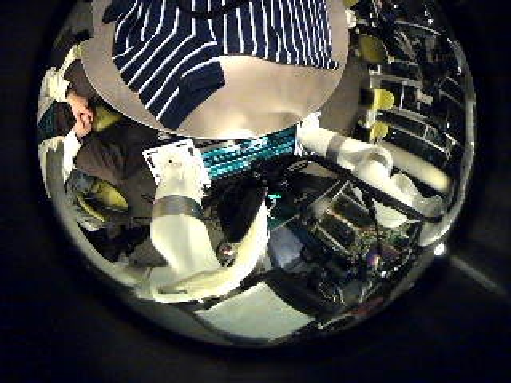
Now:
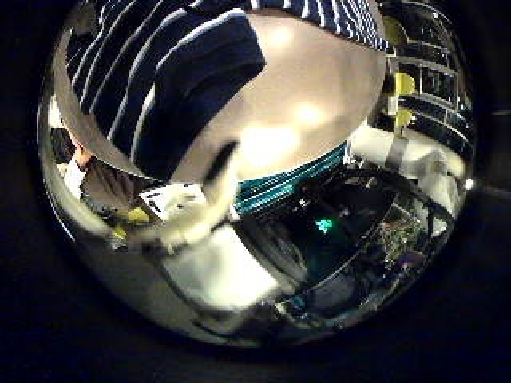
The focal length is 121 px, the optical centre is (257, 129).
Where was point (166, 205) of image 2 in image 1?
[160, 160]
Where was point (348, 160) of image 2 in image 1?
[300, 152]
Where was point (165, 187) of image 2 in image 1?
[162, 146]
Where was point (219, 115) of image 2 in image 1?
[203, 103]
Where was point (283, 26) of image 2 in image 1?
[239, 61]
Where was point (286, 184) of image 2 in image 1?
[244, 159]
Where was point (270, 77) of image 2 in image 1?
[229, 88]
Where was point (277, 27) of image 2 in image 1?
[235, 63]
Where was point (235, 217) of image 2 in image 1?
[205, 179]
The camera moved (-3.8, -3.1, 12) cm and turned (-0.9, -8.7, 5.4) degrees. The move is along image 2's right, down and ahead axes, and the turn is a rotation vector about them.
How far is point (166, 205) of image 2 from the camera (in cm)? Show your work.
Same point in image 1: (160, 160)
Lens distortion: too large to triangulate
Depth ≈ 14.0 cm
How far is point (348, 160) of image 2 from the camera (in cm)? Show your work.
Same point in image 1: (300, 152)
Lens distortion: too large to triangulate
Depth ≈ 31.3 cm
